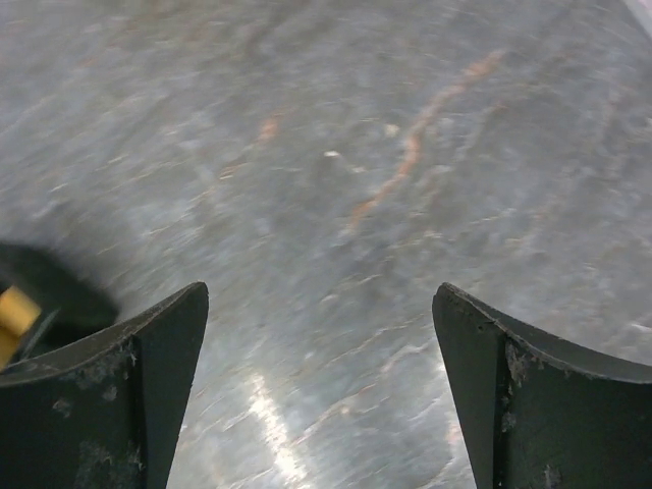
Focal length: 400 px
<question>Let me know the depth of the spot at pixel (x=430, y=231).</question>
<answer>The camera is 284 mm from the spot at pixel (x=430, y=231).</answer>
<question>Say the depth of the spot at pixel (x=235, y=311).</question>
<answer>The depth is 298 mm.</answer>
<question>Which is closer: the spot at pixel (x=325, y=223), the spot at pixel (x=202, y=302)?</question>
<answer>The spot at pixel (x=202, y=302) is in front.</answer>
